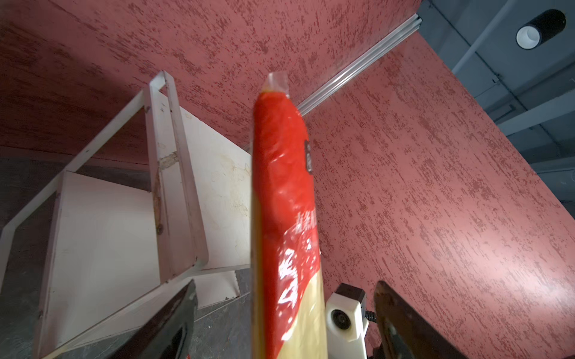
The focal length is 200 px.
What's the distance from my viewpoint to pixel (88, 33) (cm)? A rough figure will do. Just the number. 29
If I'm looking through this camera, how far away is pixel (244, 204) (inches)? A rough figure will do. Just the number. 11
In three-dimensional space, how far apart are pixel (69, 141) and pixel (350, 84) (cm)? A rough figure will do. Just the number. 82
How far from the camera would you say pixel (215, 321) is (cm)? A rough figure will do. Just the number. 53
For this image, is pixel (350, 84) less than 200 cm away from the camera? yes
